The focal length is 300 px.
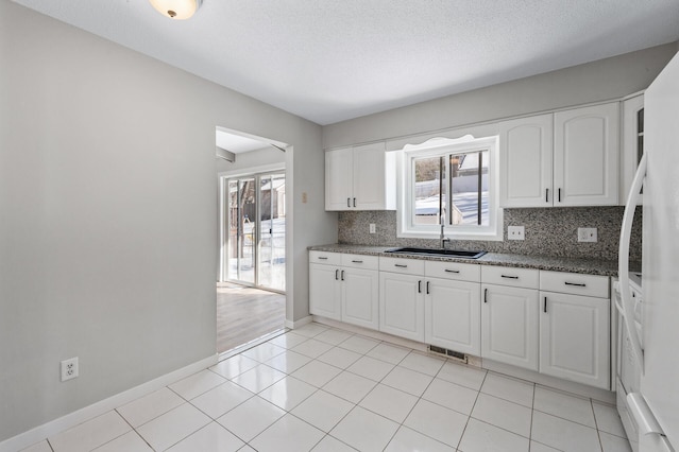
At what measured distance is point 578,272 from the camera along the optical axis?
79.6 inches

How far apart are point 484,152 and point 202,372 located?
3325 mm

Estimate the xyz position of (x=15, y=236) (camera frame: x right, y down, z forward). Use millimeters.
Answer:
(-1772, 55, 1615)

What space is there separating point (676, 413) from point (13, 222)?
273 centimetres

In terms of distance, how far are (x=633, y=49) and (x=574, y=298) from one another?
1782 millimetres

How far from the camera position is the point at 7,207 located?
5.23ft

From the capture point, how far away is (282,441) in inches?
65.7

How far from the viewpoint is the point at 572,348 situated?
81.1 inches

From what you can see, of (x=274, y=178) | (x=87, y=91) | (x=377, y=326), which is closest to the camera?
(x=87, y=91)

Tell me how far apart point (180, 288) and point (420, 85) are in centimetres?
266

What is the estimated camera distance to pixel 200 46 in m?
2.03

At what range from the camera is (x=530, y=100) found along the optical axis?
244 cm

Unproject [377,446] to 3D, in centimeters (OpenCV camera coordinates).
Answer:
(21, 122, 164)

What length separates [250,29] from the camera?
6.06 feet

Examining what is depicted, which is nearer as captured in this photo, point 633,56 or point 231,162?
point 633,56

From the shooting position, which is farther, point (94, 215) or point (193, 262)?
point (193, 262)

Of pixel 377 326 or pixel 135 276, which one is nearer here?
pixel 135 276

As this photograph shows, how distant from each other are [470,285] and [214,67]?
2709 millimetres

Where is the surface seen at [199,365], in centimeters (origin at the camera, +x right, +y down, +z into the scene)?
(-116, 116, 245)

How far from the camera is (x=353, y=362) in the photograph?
2600 mm

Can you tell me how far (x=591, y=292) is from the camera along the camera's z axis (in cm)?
199

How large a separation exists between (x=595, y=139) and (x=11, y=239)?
3793mm

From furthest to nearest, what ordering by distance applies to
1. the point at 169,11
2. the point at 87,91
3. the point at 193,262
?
the point at 193,262, the point at 87,91, the point at 169,11
